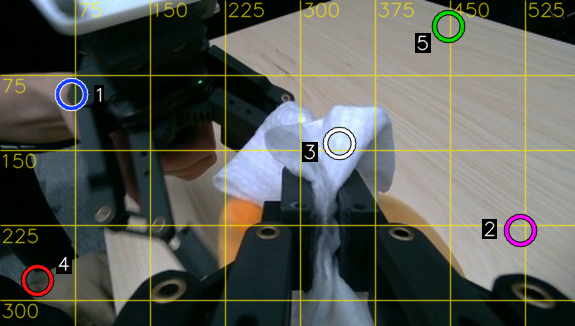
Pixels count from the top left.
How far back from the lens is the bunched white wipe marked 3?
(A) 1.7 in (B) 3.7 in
(B)

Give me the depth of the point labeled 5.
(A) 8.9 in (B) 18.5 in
(B)

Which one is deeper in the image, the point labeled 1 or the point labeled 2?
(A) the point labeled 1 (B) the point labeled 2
(B)

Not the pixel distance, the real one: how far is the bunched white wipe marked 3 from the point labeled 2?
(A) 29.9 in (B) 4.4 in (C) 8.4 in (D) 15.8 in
(C)

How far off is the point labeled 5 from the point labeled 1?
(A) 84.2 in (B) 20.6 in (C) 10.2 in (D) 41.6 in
(B)

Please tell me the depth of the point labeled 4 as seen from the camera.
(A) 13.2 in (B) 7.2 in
(A)

